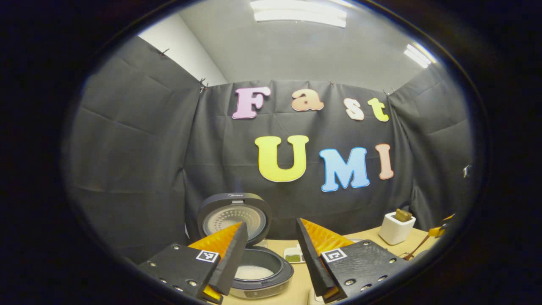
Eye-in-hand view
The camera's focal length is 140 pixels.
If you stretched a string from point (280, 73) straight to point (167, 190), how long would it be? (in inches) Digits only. 117.6
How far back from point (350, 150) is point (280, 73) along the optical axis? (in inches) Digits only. 63.0
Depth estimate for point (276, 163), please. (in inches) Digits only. 32.5
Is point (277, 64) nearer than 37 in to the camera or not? Nope
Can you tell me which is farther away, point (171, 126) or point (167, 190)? point (171, 126)
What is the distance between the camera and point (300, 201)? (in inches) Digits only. 30.3
